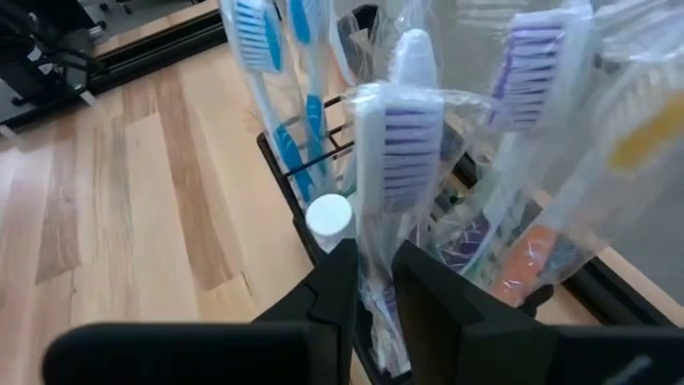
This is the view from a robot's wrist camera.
How far from the camera would you say point [422, 95] is in cm? No need to be exact. Leave out the unit.
8

From this vantage point, how far off is the wrapped purple-bristled toothbrush located at [398, 150] in cm? No need to be exact. Leave out the unit.
8

What's the depth of point [597, 298] in this frame in cm? No need to be exact. Leave out the unit.
20

Which one is farther, camera-wise: point [322, 313] or point [60, 261]?
point [60, 261]

Checking: how far is point [60, 261] from point [635, 102] in cm? No need to be exact. Leave out the unit.
40

Estimate how far from the lens point [106, 274] is. I need it in cm. No need to be exact. Leave out the unit.
29

Based on this photo, what's the distance between point [106, 274] and the wrapped purple-bristled toothbrush located at [398, 150] in cm? No need to be exact. Leave out the unit.
31

